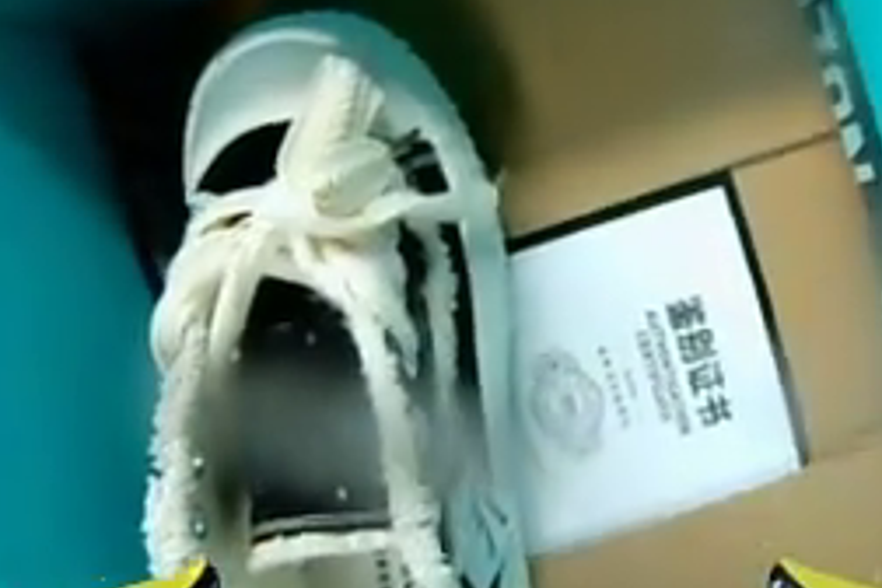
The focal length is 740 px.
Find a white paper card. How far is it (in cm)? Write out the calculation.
Position in the image: (656, 414)
Opposite edges: (591, 228), (671, 514)
Span in pixels = sqrt((671 - 591)^2 + (514 - 228)^2) = 297 px
Real span: about 11.0 cm
Distance = focal length * real span / span in pixels = 740 * 11.0 / 297 = 27.4 cm
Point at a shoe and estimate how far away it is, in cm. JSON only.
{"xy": [337, 309], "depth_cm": 20.5}
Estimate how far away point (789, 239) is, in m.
0.248
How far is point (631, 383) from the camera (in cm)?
26.2
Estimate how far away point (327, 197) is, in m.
0.185
